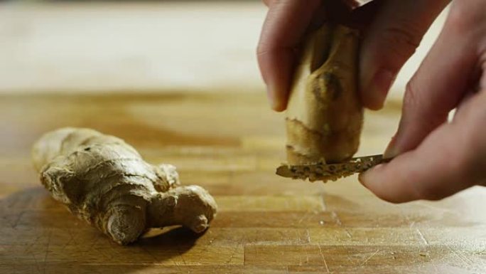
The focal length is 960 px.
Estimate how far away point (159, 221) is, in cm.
42.9
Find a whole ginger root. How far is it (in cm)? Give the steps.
Location: (116, 185)
Endpoints: (33, 151), (209, 222)
Apparent size = sqrt((209 - 33)^2 + (222 - 151)^2) = 190 px
True size: about 8.5 cm
Distance = focal length * true size / apparent size = 960 * 8.5 / 190 = 42.9 cm
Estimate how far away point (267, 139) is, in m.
0.562
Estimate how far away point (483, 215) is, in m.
0.450
